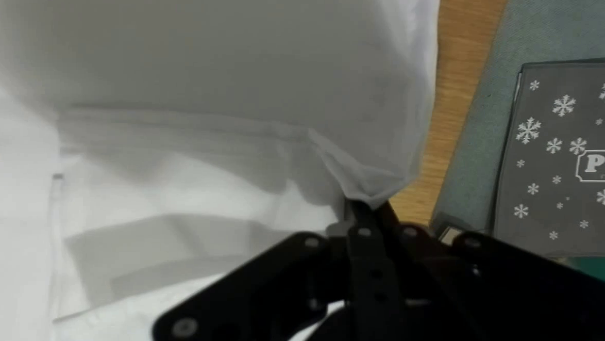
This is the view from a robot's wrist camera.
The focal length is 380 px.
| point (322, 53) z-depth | 0.154 m. |
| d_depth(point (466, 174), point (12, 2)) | 0.379 m. |
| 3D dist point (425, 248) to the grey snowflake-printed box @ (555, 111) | 0.486 m. |
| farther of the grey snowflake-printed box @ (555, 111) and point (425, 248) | The grey snowflake-printed box @ (555, 111). |
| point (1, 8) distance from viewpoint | 0.132 m. |
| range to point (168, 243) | 0.162 m. |
